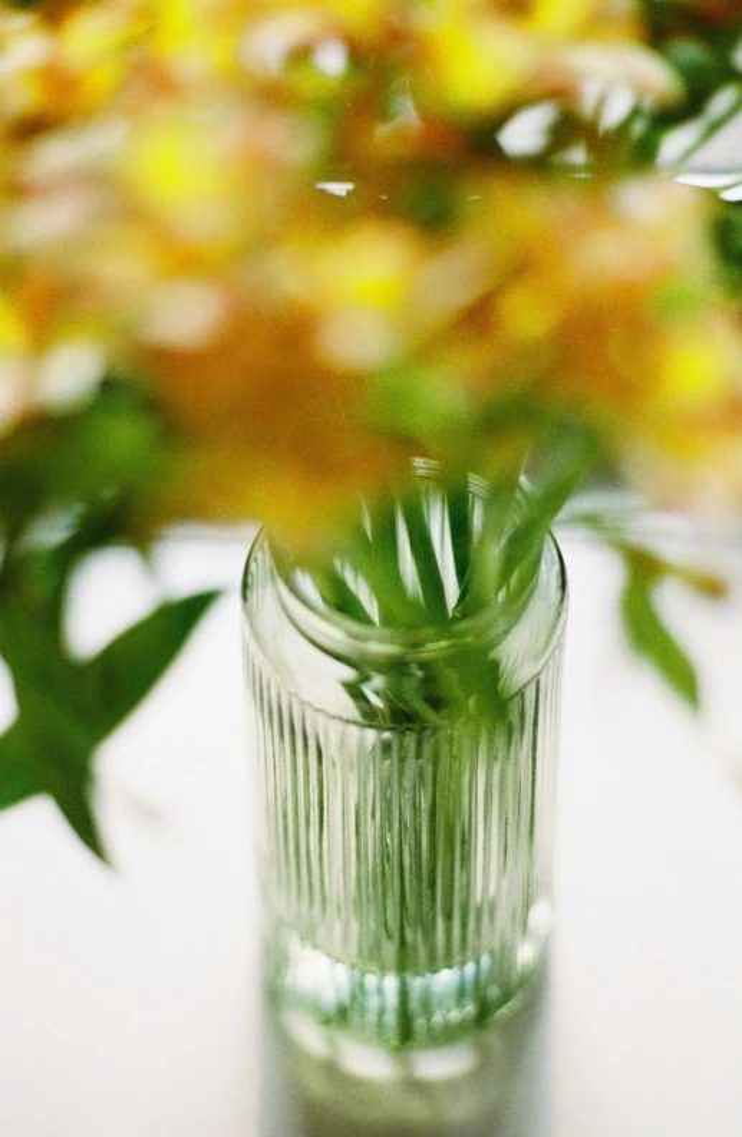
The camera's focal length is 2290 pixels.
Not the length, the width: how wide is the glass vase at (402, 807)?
Approximately 8.1cm
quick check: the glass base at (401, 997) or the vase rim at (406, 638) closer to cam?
The vase rim
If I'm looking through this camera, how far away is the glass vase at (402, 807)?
Approximately 62.2cm
